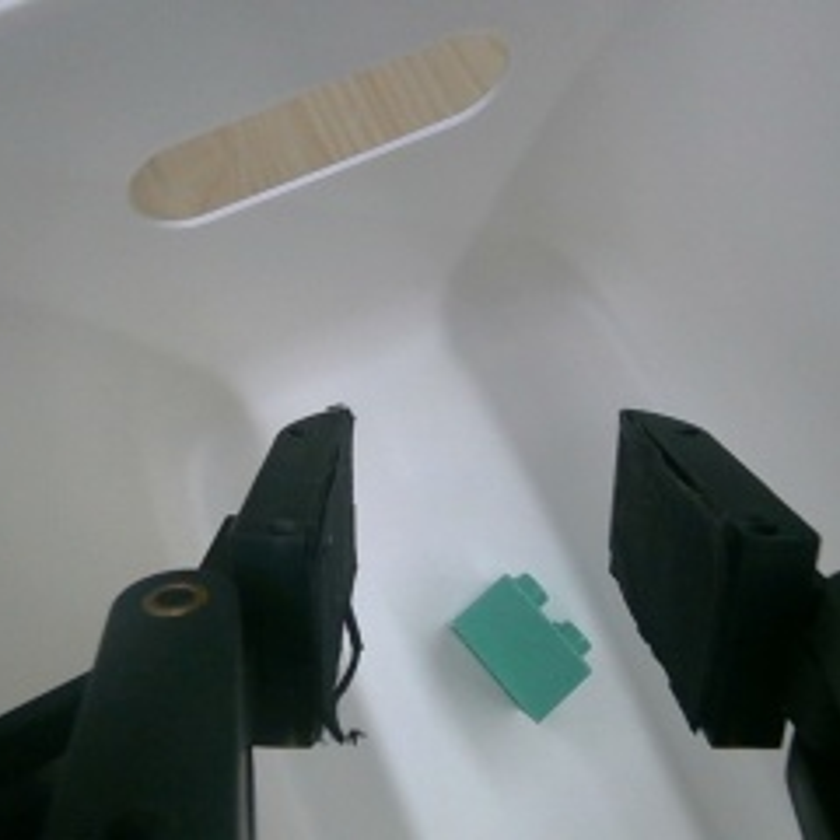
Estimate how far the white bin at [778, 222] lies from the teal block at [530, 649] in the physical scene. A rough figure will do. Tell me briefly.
approx 4 inches
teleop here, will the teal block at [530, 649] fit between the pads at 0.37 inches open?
No
